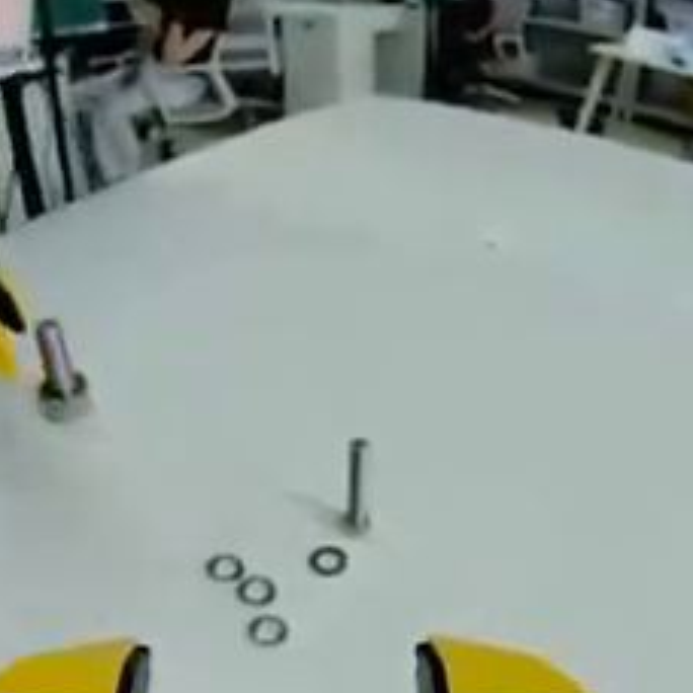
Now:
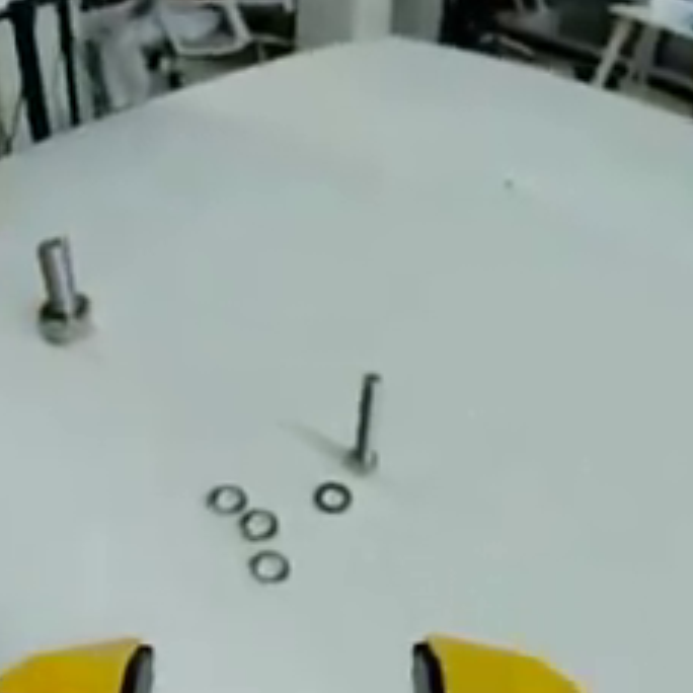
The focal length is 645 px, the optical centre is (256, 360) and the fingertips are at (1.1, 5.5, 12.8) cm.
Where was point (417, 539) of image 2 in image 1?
[413, 593]
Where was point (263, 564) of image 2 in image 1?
[262, 629]
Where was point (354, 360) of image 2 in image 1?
[342, 424]
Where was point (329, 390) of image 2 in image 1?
[320, 456]
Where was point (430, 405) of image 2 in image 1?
[421, 463]
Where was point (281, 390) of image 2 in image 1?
[274, 458]
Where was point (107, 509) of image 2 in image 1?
[109, 580]
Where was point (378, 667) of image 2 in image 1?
out of view
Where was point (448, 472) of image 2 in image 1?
[440, 528]
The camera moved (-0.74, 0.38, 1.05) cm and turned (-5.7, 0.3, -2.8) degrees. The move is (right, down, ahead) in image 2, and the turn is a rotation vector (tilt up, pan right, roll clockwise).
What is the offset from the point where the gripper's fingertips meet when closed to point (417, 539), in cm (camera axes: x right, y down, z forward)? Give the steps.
In image 1: (413, 593)
Lens distortion: large, but it has little effect on this depth
Without the rotation = (413, 593) rotated by (5.7, -0.3, 2.8) degrees = (395, 530)
Disparity in x = 395 - 417 = -22 px
Pixels from centre = 395 - 256 = 139 px
Depth = (focal length · move right - pixels from centre · move ahead) / disparity = (645 · (-0.74) - 139 · 1.05) / (-22) = (-477.3 - 145.95) / (-22) = -623.25 / (-22) = 28.3 cm
Right of the camera ≈ 7.5 cm
Down from the camera ≈ 8.3 cm
From the fingertips = (right, down, depth) - fingertips = (7.5, 8.3, 28.3) - (1.1, 5.5, 12.8) = (6.4, 2.8, 15.5) cm
Between the fingers? no
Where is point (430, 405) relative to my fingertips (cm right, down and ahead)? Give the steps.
In image 1: (421, 463)
Lens distortion: small
Without the rotation = (421, 463) rotated by (5.7, -0.3, 2.8) degrees = (412, 406)
Disparity in x = 412 - 430 = -18 px
Pixels from centre = 412 - 256 = 156 px
Depth = (focal length · move right - pixels from centre · move ahead) / disparity = (645 · (-0.74) - 156 · 1.05) / (-18) = (-477.3 - 163.8) / (-18) = -641.1 / (-18) = 35.6 cm
Right of the camera ≈ 9.9 cm
Down from the camera ≈ 2.6 cm
From the fingertips = (right, down, depth) - fingertips = (9.9, 2.6, 35.6) - (1.1, 5.5, 12.8) = (8.8, -2.9, 22.8) cm
Between the fingers? no
